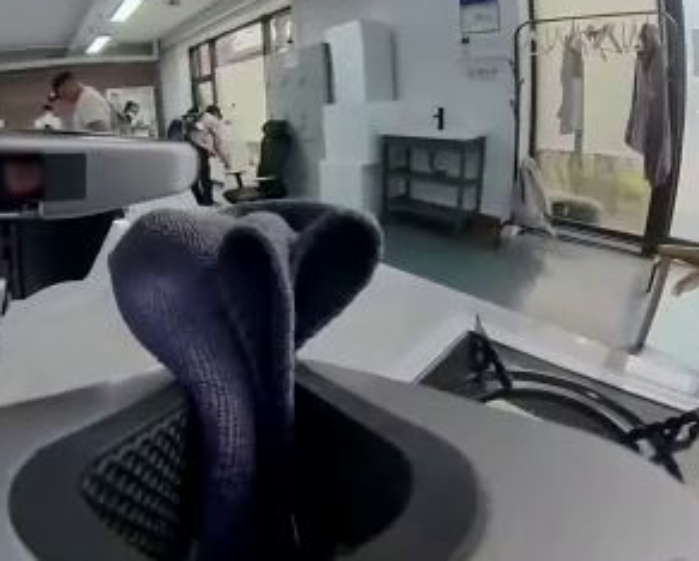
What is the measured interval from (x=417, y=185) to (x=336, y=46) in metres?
1.35

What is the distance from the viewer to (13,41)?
120.51 inches

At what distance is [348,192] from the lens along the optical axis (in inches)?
116.22

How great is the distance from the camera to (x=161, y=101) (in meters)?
4.57

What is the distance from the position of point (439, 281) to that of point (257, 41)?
3.84 m

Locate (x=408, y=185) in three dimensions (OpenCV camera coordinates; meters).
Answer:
(0.514, -0.781, 3.064)

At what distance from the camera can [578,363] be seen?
29.6 cm

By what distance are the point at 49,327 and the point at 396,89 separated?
9.942 feet

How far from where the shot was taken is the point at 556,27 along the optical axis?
1.97 meters

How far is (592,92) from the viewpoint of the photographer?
206.6 centimetres

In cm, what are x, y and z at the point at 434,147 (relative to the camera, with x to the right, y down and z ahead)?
(62.0, -89.5, 245.7)

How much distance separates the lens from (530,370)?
0.955 ft

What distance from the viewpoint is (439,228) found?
2.88 meters

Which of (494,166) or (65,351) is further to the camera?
(494,166)

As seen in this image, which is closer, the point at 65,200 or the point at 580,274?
the point at 65,200

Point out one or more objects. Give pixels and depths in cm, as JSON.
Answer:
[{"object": "cloth", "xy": [233, 300], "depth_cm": 8.2}, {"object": "stove", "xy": [570, 408], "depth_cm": 25.5}]

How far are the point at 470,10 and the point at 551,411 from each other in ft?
9.25

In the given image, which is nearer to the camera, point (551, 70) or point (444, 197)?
point (551, 70)
